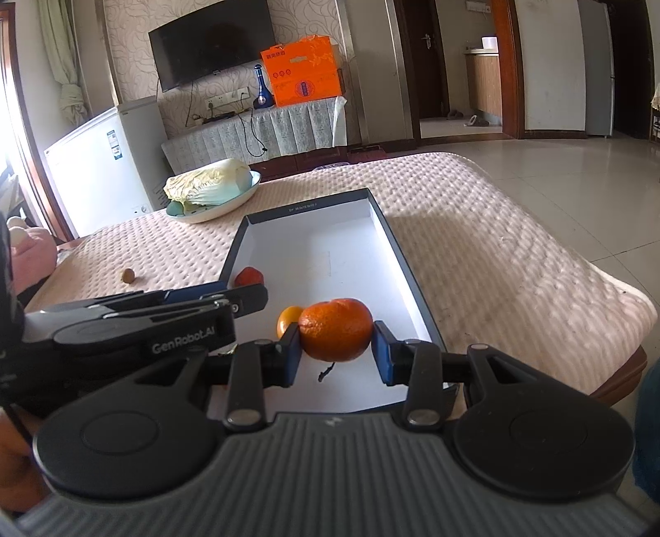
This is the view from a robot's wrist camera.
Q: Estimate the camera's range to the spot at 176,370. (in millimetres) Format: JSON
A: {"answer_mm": 76}
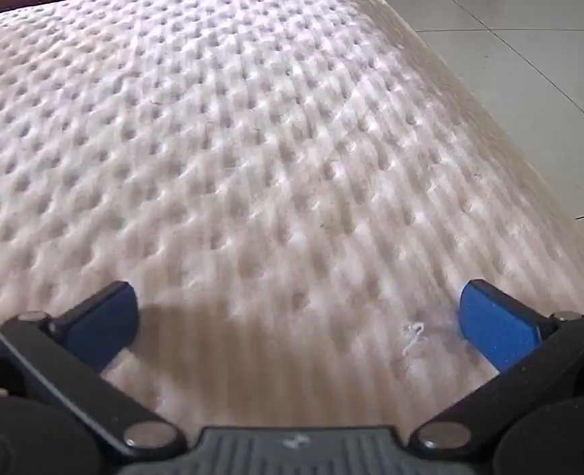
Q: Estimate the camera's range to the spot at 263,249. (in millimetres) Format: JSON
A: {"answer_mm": 176}
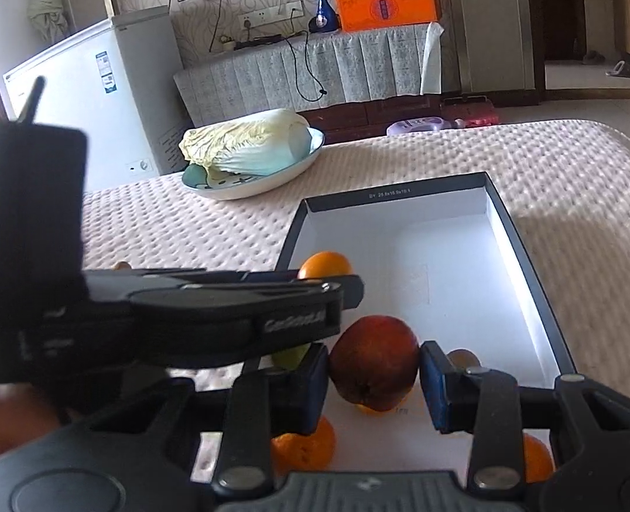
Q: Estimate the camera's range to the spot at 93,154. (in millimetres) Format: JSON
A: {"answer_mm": 1933}
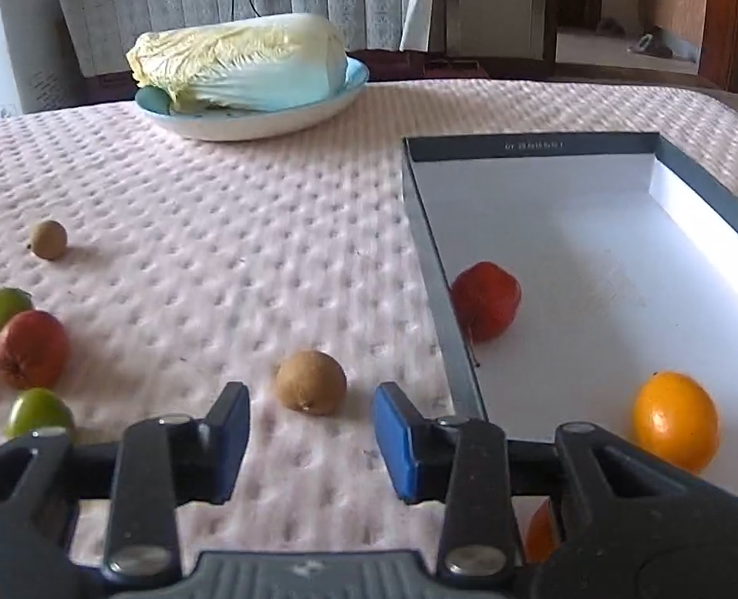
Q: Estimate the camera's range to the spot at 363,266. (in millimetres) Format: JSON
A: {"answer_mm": 291}
